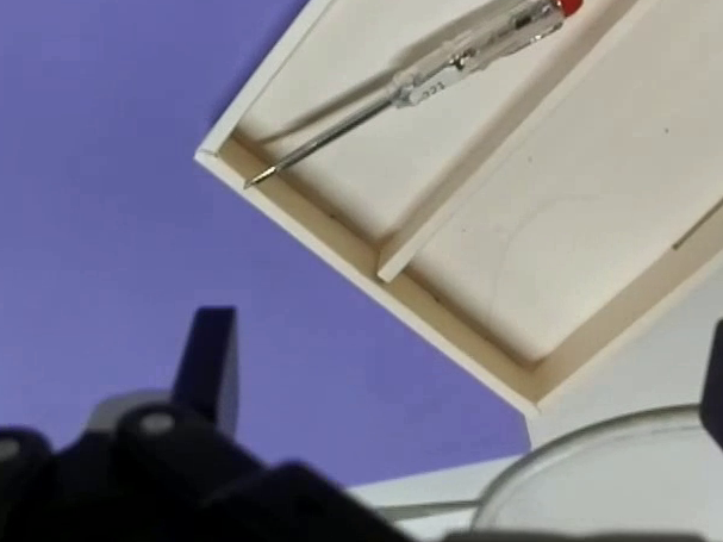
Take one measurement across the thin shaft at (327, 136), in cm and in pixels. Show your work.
Physical size ≈ 7.0 cm
Edge pixels: (244, 186), (399, 94)
Size in the image = sqrt((399 - 244)^2 + (186 - 94)^2) = 180 px
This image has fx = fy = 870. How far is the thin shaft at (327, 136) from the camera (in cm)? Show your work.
Depth = focal length * physical size / size in the image = 870 * 7.0 / 180 = 33.8 cm
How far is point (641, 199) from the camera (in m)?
0.353
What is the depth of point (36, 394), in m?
0.420
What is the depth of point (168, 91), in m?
0.352
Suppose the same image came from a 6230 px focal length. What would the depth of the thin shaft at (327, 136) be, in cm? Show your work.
Depth = focal length * physical size / size in the image = 6230 * 7.0 / 180 = 242.3 cm
